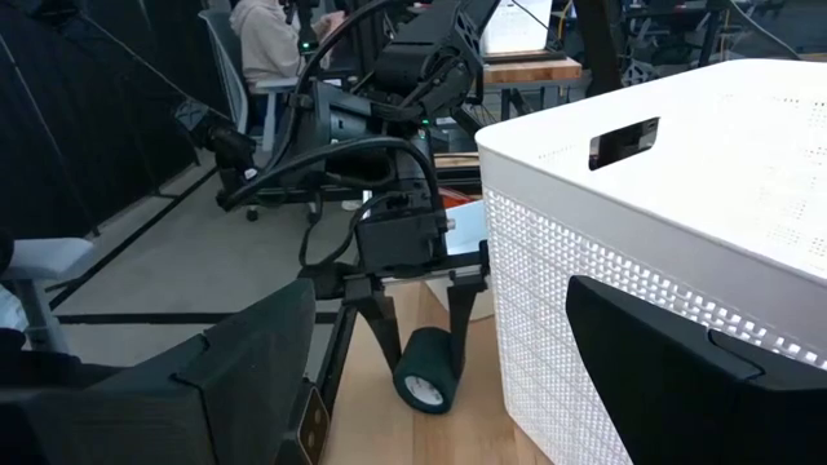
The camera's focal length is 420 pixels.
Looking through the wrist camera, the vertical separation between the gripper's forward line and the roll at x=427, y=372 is 15 centimetres down.
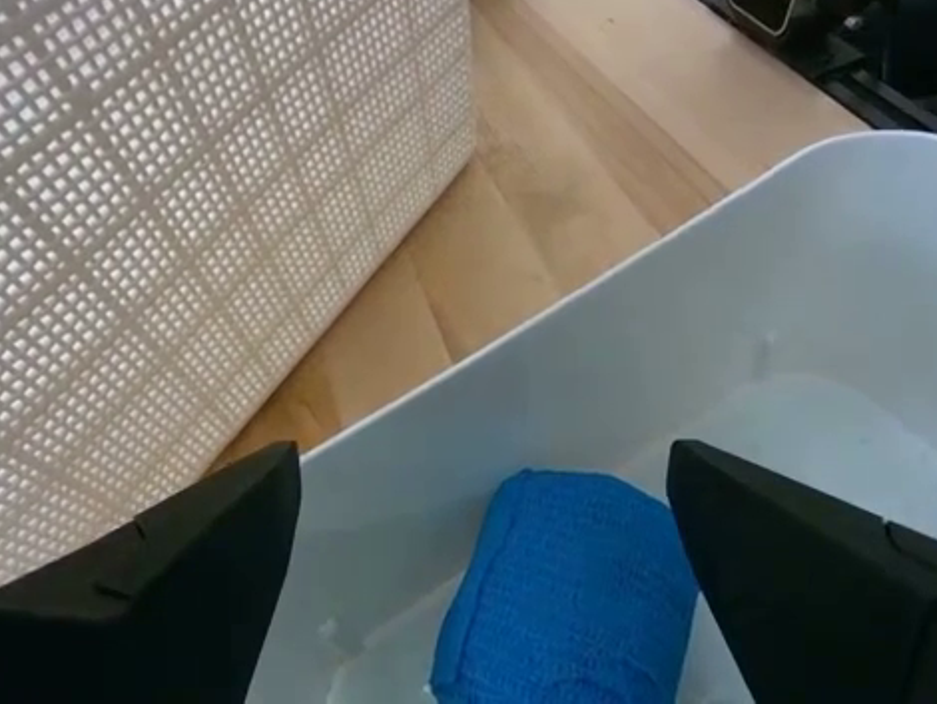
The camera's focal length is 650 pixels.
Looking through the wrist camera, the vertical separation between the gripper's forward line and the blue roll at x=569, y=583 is 4 centimetres down.
